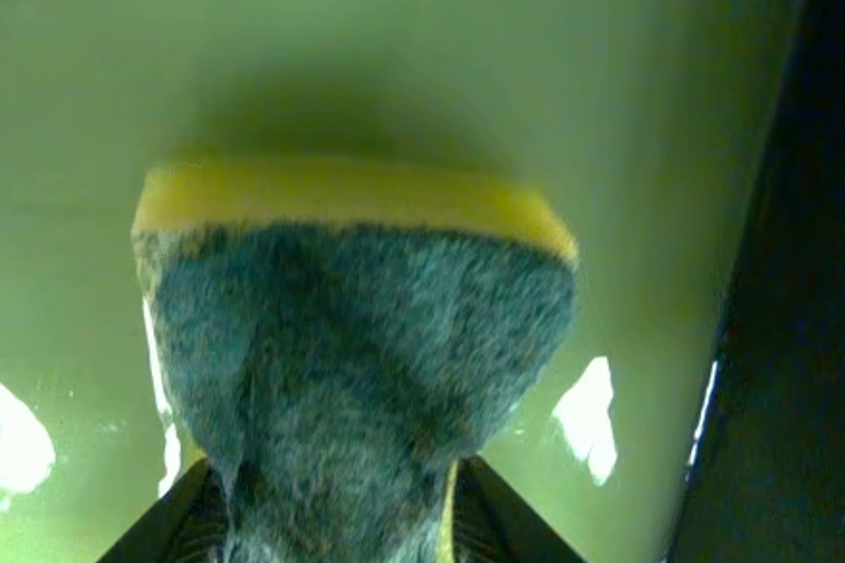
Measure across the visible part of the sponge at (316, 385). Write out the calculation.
Real size: about 5.2 cm
Edge pixels: (158, 385), (532, 385)
Size in the image = 532 - 158 = 374 px
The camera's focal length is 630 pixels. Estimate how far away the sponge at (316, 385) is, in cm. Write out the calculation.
Depth = focal length * real size / size in the image = 630 * 5.2 / 374 = 8.8 cm
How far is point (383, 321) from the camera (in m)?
0.080
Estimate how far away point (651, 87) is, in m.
0.088
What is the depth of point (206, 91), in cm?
8.5
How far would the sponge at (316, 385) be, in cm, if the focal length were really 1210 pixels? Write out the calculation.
Depth = focal length * real size / size in the image = 1210 * 5.2 / 374 = 16.8 cm
